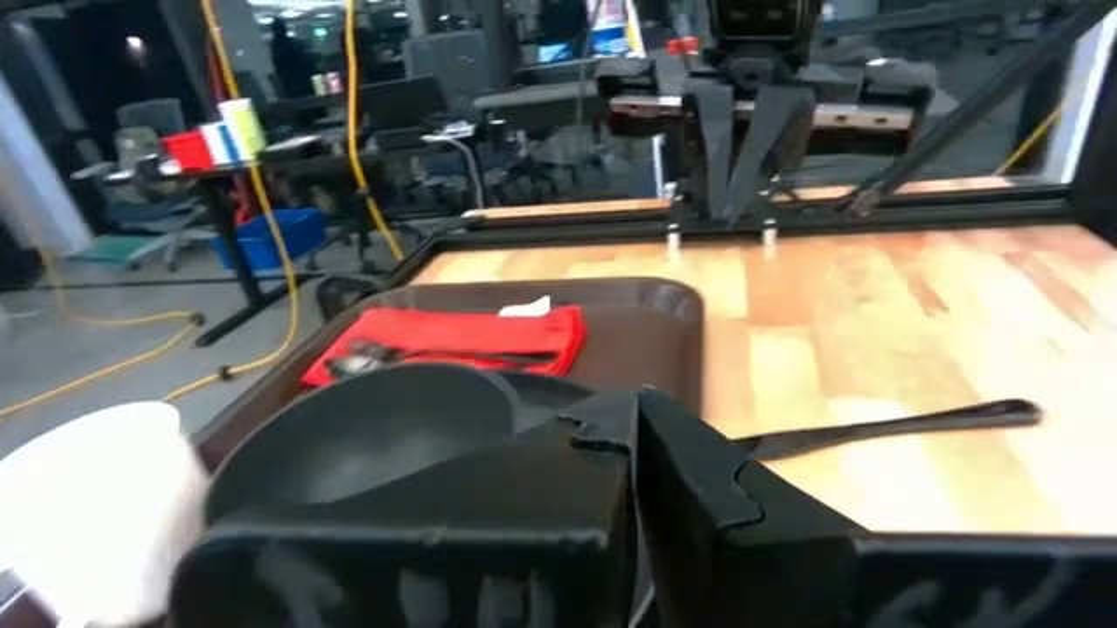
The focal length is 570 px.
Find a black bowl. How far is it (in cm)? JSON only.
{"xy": [402, 417], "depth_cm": 34.1}
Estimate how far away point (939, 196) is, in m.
0.635
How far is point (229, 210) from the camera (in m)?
2.916
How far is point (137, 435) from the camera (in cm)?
29.7
